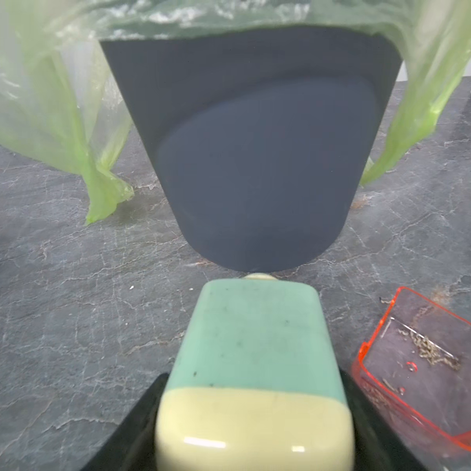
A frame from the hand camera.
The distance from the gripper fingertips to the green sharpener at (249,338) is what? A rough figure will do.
1 in

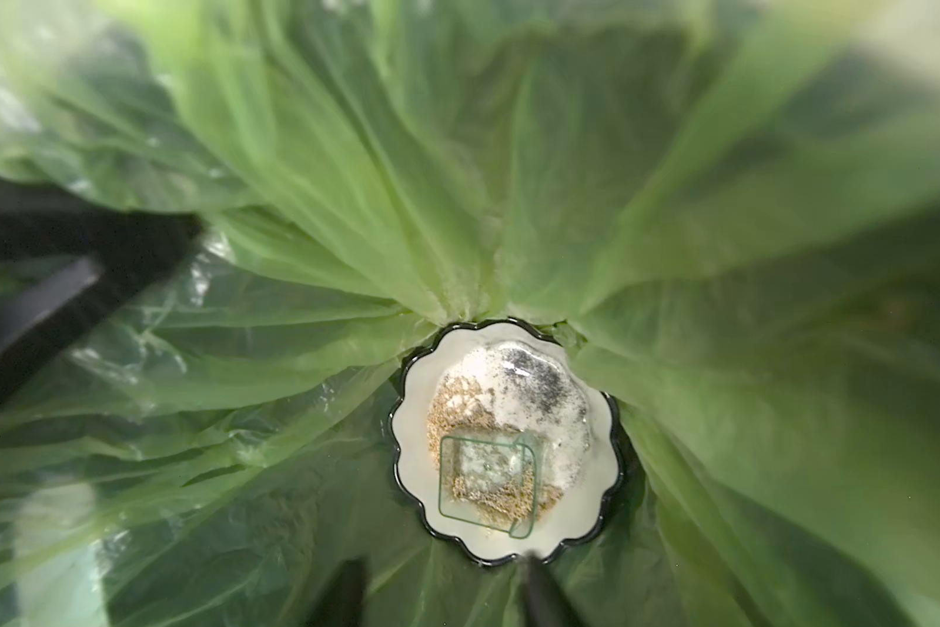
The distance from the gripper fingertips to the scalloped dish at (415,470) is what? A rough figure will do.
6 in

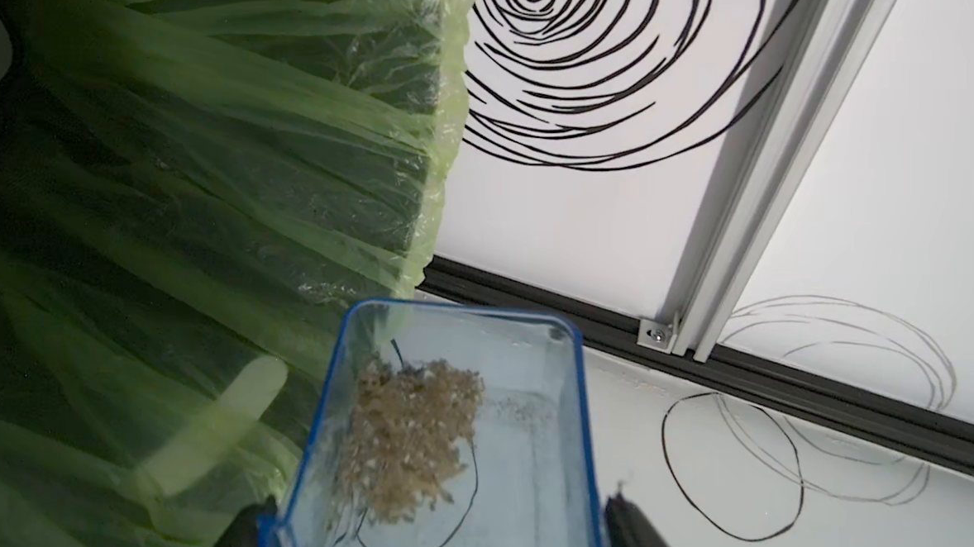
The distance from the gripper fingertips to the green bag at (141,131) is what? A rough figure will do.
8 in

